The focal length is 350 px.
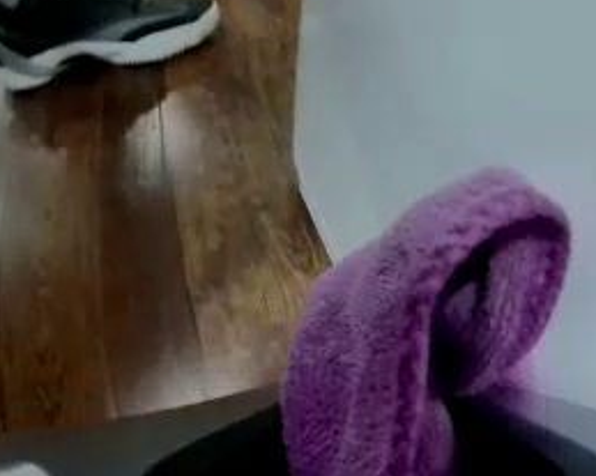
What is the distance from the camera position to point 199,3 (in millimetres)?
379

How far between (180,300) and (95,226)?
4.39 inches

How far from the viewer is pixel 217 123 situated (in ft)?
1.171

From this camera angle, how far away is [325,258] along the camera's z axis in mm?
292

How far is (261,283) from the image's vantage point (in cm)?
28.5

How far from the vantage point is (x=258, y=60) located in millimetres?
402

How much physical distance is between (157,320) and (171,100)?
23.7 cm

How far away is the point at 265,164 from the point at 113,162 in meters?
0.154

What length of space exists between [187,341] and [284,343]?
0.074 m

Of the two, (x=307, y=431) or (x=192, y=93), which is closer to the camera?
(x=307, y=431)

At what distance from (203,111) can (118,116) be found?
9.7 cm

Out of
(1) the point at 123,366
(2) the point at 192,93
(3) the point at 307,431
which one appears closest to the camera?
(3) the point at 307,431

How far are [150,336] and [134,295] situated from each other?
1.46 inches

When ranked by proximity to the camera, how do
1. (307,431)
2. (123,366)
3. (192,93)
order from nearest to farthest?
(307,431) → (123,366) → (192,93)

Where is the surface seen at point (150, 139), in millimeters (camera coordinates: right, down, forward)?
(-153, -98, 351)

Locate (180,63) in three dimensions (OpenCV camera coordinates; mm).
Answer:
(-151, -208, 402)

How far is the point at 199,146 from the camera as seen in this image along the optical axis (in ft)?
1.133

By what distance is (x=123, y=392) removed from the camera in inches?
10.05

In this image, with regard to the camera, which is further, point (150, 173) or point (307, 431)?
point (150, 173)

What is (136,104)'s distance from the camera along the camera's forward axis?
1.223 ft

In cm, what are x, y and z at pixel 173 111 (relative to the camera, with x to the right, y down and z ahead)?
(-13.8, -13.2, 36.6)

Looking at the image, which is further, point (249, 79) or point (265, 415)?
point (249, 79)

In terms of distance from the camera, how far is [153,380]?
0.258 m
